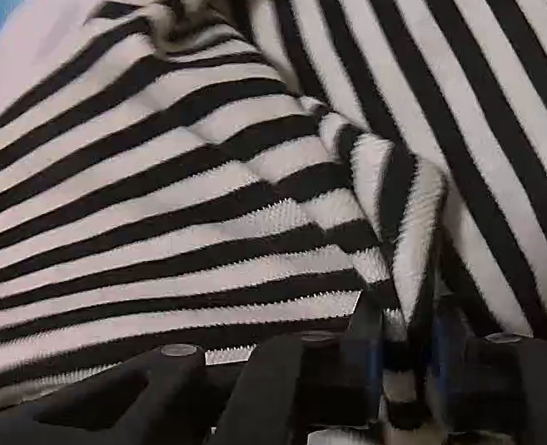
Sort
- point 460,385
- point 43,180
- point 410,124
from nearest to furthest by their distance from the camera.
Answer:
point 460,385 < point 410,124 < point 43,180

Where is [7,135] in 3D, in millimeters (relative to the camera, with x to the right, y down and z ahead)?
(-104, -30, 224)

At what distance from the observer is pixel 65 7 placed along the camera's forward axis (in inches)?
9.33

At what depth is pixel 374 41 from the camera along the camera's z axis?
7.59 inches

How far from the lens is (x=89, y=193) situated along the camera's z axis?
20.0 centimetres

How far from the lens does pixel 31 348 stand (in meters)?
0.195

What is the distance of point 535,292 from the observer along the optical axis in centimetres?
15.9

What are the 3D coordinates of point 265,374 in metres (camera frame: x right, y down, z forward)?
(-0.002, 0.022, 0.088)

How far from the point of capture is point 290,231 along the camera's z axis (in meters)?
0.165

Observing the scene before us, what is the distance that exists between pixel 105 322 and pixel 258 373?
108mm

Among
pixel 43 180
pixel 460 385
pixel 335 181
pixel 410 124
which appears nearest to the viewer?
pixel 460 385

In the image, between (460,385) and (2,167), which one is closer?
(460,385)

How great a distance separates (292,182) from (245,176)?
0.050ft

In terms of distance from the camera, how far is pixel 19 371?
195 mm

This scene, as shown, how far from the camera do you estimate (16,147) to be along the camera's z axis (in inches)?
8.67

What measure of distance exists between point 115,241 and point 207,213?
0.035 m

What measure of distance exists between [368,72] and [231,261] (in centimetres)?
7.4

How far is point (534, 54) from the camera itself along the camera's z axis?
0.169m

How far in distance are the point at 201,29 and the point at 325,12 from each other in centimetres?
4.3

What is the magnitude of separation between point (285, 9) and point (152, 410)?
16.6cm

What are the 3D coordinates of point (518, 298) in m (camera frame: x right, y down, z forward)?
(0.066, 0.022, 0.161)

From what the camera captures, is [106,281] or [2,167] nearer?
[106,281]
